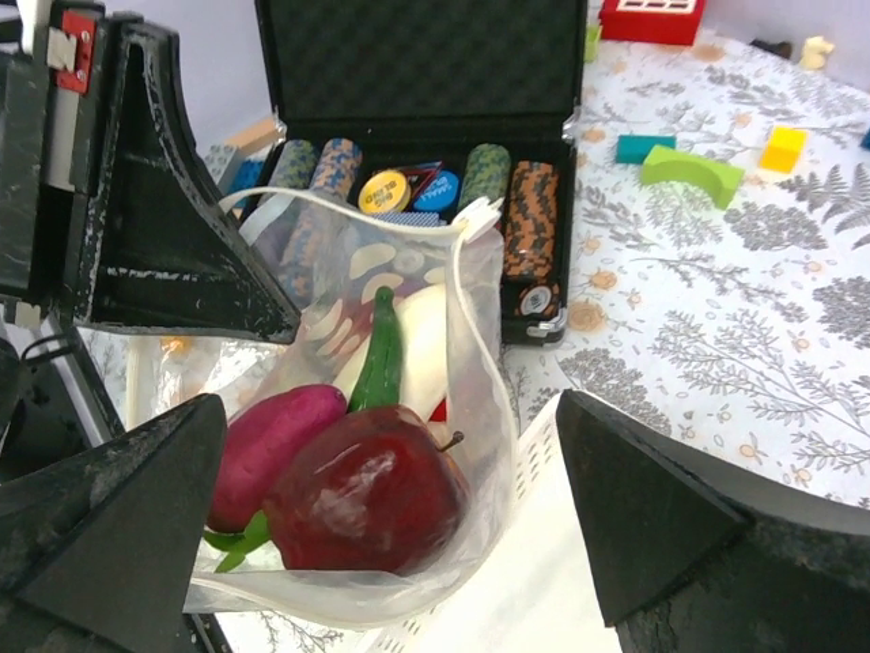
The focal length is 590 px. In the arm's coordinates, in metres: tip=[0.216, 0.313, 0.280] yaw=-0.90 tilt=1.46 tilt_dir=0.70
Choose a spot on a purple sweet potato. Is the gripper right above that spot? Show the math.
Purple sweet potato: pixel (292, 415)
Where the gripper would land: (446, 521)
Gap right in the image ≈ -0.073 m
Gap up in the image ≈ 0.056 m
Image right, in the arm's axes = (cos(yaw), sin(yaw)) = (cos(-0.90), sin(-0.90)) = (0.622, -0.783)
Image up, in the arm's axes = (-sin(yaw), cos(yaw)) = (0.783, 0.622)
Move = gap right × image right + gap up × image up = -0.073 × (0.622, -0.783) + 0.056 × (0.783, 0.622) = (-0.002, 0.092) m
Goal = tip + move = (0.216, 0.313) + (-0.002, 0.092) = (0.214, 0.405) m
Length of the move = √((-0.002)² + 0.092²) = 0.092 m
Lined up (within 0.02 m)? 0.092 ≥ 0.02, so no
